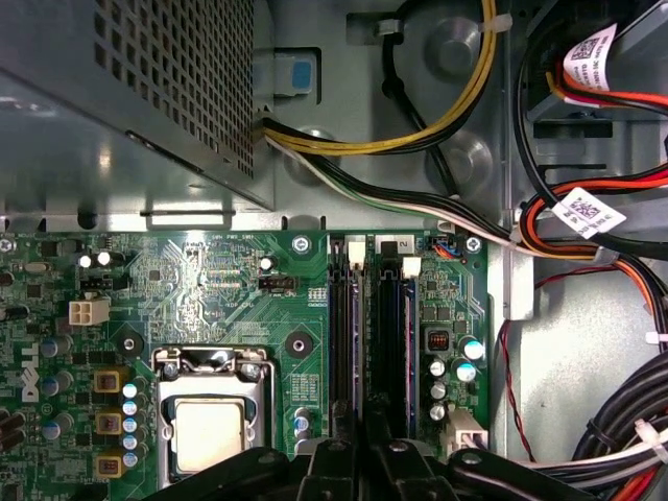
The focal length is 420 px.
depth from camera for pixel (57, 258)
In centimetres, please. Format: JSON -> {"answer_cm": 18.3}
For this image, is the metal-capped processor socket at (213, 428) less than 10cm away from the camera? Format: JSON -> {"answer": false}
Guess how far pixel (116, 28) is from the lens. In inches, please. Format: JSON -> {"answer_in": 2.4}
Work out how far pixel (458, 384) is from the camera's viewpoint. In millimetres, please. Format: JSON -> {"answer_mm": 170}
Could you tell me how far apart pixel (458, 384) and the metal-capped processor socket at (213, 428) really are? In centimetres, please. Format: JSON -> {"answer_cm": 10.4}
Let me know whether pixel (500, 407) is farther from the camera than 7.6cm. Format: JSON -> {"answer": true}
